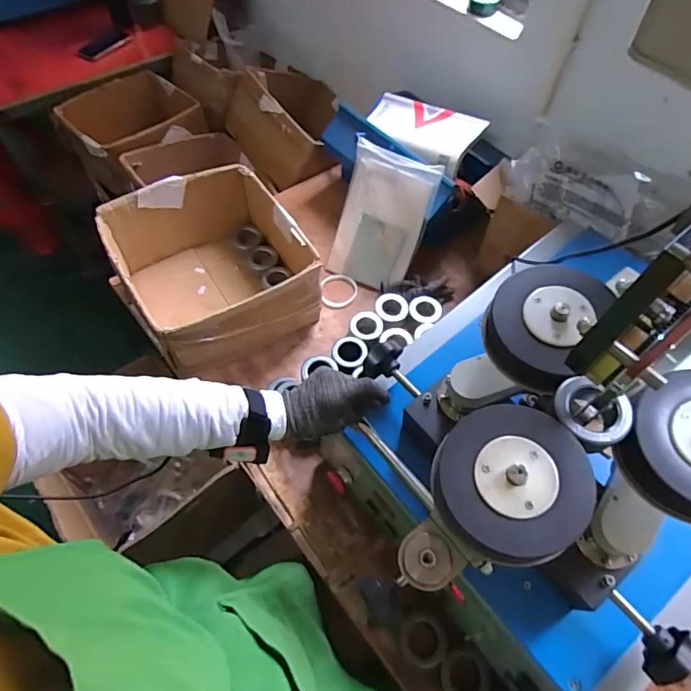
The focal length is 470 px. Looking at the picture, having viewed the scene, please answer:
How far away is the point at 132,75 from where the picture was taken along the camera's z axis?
1328 mm

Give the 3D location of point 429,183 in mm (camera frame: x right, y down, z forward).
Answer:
(165, -318, 932)

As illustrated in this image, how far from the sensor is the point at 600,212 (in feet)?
2.862

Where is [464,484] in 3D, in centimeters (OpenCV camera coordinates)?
(10.6, 12.3, 41.6)

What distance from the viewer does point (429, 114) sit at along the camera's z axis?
1.022 meters

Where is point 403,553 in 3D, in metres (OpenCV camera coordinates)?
(0.061, 0.219, 0.493)

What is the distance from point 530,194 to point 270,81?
0.813 meters

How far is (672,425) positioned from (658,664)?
26.2 centimetres

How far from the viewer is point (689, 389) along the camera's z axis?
0.440 m

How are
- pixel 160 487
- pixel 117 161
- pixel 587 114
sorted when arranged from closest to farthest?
pixel 587 114, pixel 160 487, pixel 117 161

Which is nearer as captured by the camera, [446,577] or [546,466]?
[546,466]

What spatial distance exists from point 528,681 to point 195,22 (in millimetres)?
1786

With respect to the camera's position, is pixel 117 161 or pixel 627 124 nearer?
pixel 627 124

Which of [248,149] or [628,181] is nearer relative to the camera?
[628,181]

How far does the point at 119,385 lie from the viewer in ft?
1.435

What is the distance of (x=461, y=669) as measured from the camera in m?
0.647

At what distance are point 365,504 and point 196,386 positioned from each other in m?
0.356

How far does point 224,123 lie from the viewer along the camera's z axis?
4.192 ft

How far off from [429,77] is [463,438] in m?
1.043

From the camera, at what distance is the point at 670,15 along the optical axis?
17.3cm

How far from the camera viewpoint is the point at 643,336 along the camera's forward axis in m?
0.386

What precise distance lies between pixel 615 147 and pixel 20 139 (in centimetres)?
161.8

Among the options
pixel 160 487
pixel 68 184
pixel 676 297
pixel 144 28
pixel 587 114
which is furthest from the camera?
pixel 68 184
